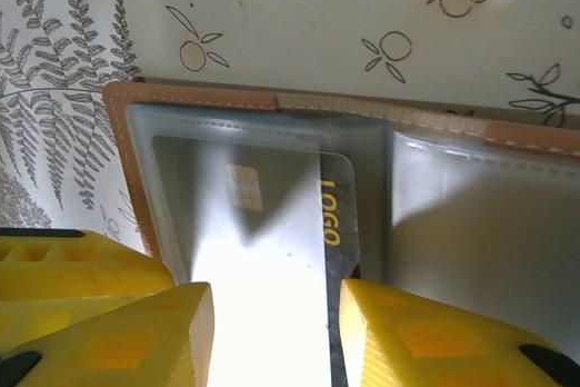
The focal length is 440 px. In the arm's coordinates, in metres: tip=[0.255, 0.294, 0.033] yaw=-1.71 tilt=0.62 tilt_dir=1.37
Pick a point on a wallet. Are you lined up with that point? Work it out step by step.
Wallet: at (492, 219)
Going straight down, the gripper lands at: (315, 260)
Error right in the picture ≈ 0.035 m
Error up in the picture ≈ 0.024 m
Picture right, in the arm's axes = (cos(yaw), sin(yaw)) = (cos(-1.71), sin(-1.71)) = (-0.139, -0.990)
Picture up, in the arm's axes = (-sin(yaw), cos(yaw)) = (0.990, -0.139)
Move = error right × picture right + error up × picture up = 0.035 × (-0.139, -0.990) + 0.024 × (0.990, -0.139) = (0.019, -0.038) m
Goal = tip + move = (0.255, 0.294) + (0.019, -0.038) = (0.274, 0.256) m
Distance to move = √(0.019² + (-0.038)²) = 0.042 m
Lined up (within 0.02 m)? 0.042 ≥ 0.02, so no
